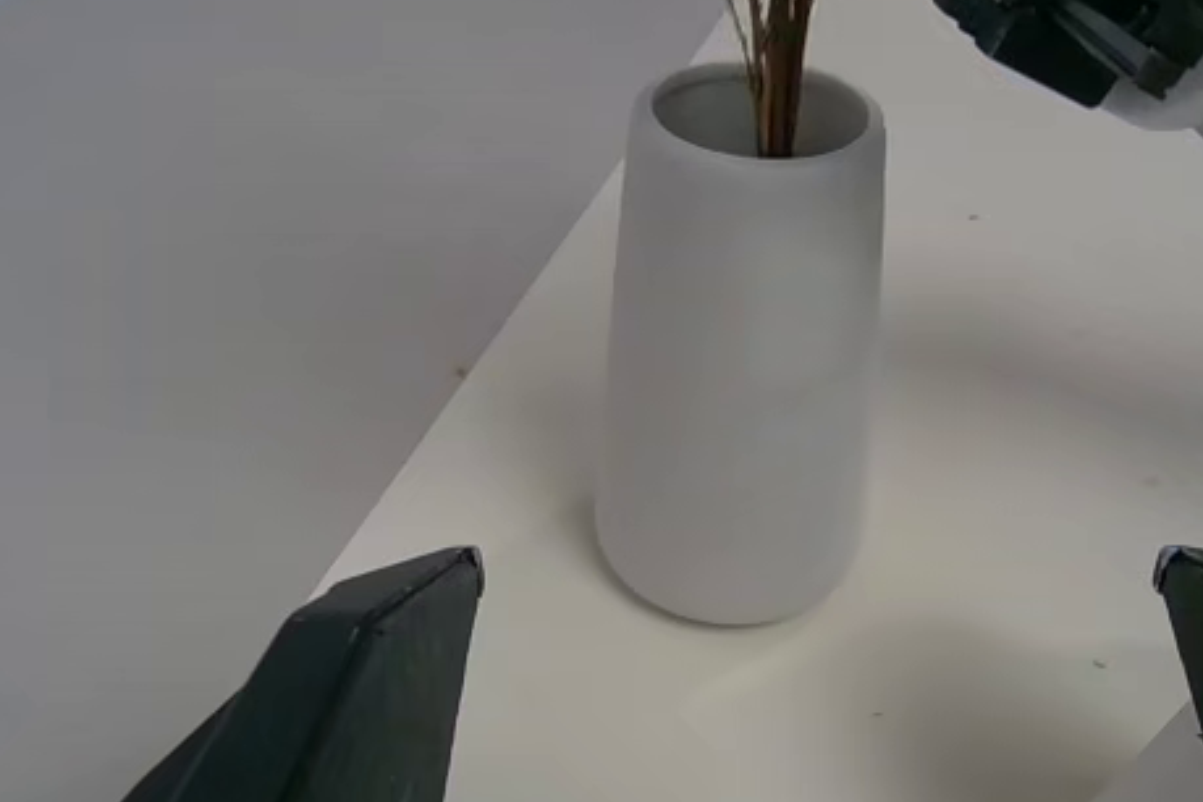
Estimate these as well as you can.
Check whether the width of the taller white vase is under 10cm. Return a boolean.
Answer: true
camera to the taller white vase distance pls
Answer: 24.0cm
